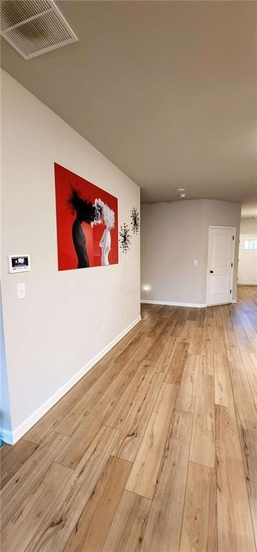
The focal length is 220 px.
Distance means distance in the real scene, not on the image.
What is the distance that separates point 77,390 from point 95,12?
2730 millimetres

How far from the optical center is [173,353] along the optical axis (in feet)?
9.76

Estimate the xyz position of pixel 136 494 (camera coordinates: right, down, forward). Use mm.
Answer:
(43, 1254, 1271)

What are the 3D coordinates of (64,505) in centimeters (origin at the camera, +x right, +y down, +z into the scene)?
(-35, 126, 122)

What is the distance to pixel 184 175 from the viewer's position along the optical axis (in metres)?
3.51

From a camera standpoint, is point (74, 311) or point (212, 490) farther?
point (74, 311)

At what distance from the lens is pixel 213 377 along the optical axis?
244 centimetres

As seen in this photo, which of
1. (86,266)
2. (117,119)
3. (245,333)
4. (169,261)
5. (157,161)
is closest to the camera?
(117,119)

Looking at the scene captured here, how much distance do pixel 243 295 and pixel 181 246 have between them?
121 inches

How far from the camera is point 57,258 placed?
2.00 meters

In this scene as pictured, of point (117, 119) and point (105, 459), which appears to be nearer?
point (105, 459)

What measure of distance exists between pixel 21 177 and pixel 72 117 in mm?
840

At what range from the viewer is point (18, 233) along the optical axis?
62.6 inches

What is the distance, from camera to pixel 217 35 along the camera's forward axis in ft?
4.03

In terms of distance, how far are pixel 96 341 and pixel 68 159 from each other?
203 centimetres

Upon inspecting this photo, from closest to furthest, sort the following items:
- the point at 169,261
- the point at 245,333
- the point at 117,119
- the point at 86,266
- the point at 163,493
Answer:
the point at 163,493 < the point at 117,119 < the point at 86,266 < the point at 245,333 < the point at 169,261

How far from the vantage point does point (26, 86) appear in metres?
1.60

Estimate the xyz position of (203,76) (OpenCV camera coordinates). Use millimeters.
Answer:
(515, -1367, 1521)

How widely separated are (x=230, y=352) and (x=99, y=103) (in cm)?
317

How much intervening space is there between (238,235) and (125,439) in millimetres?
5603

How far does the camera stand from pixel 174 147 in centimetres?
258

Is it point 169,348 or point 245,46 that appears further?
point 169,348

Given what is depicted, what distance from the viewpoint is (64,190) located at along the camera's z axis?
2.05 meters
